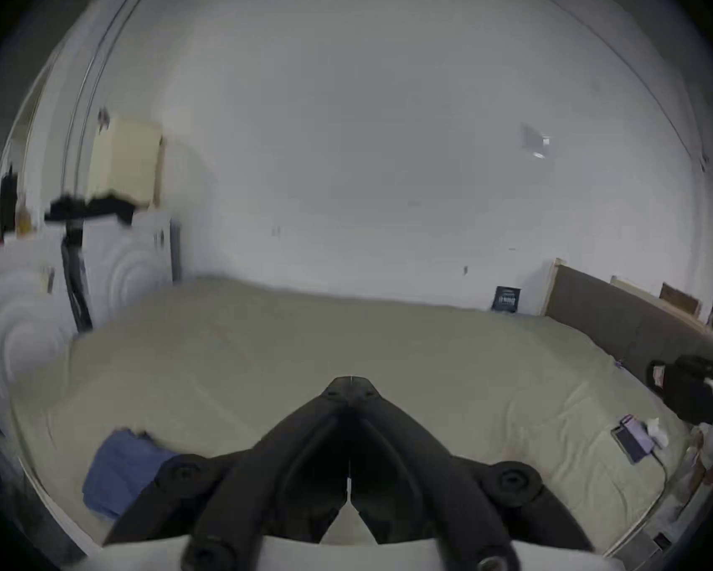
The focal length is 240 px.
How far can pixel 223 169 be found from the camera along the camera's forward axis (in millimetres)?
1025

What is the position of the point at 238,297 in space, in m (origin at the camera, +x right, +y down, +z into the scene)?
(-0.487, 0.052, 0.905)

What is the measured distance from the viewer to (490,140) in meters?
0.946

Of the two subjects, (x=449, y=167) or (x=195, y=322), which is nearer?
(x=195, y=322)

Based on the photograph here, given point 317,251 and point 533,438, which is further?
point 317,251

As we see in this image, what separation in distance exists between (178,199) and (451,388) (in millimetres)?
1570

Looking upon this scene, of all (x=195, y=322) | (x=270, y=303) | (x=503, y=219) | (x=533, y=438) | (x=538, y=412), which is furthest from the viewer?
(x=503, y=219)

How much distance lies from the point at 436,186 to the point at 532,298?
89.2 centimetres

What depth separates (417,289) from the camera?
3.866 ft

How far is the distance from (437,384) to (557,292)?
1.067m

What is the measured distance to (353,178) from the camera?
103.8 centimetres

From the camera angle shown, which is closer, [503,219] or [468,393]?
[468,393]

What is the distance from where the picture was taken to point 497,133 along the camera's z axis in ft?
3.049

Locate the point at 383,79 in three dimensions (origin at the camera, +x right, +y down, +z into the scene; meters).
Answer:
(0.134, -1.011, 0.876)

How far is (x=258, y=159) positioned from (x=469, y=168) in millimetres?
1051

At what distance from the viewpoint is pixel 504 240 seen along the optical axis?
3.592 feet

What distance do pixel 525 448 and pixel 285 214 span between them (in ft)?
4.053

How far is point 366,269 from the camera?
3.789 feet

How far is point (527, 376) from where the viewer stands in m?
0.568

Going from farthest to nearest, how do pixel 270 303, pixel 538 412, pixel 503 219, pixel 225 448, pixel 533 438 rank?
1. pixel 503 219
2. pixel 270 303
3. pixel 538 412
4. pixel 533 438
5. pixel 225 448

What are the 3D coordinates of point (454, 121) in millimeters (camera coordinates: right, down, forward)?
(485, -809, 930)

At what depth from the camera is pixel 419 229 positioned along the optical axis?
3.596 ft

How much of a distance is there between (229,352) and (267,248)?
69.9 cm
